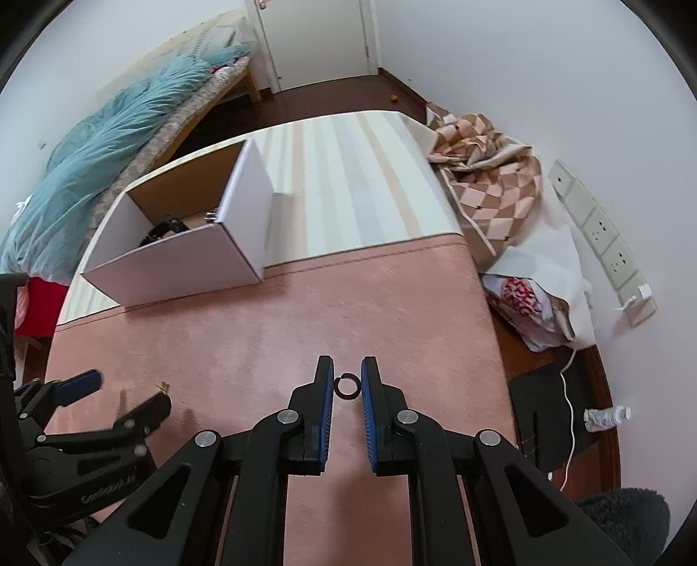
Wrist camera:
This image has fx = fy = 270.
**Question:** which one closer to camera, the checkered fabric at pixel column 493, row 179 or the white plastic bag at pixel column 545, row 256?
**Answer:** The white plastic bag is closer.

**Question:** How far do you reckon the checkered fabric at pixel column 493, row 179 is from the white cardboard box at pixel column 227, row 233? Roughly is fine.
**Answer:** Just about 665 mm.

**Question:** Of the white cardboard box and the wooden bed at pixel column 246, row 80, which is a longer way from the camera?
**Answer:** It would be the wooden bed.

